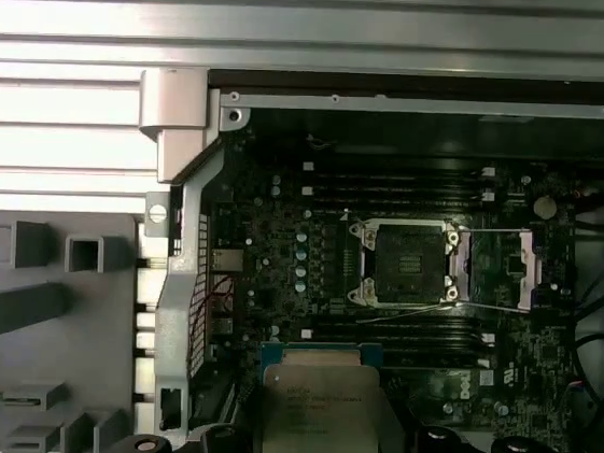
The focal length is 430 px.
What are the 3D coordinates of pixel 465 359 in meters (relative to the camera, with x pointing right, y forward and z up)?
(0.135, 0.351, -0.111)

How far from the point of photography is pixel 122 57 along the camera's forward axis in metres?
0.380

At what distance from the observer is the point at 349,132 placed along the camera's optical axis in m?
0.295

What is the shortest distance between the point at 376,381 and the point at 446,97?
0.465 feet

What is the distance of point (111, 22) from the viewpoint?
38.1cm

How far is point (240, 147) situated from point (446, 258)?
194mm

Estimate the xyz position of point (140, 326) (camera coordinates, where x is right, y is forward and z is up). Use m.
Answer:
(-0.143, 0.372, -0.089)

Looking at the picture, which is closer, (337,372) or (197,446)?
(197,446)

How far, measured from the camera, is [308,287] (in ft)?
1.173

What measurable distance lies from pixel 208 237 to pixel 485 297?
236 millimetres

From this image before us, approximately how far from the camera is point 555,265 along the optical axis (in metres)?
0.365

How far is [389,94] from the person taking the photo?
8.40 inches

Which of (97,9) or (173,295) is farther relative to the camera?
(97,9)

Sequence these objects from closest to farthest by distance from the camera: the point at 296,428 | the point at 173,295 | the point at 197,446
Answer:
the point at 197,446, the point at 296,428, the point at 173,295

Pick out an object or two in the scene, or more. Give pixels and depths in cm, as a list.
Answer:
- empty socket [402, 263]: 35.9 cm
- cpu [319, 412]: 15.4 cm

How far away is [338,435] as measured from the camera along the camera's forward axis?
154 mm

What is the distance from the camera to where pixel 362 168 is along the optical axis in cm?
36.2

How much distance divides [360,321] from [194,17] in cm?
30.5
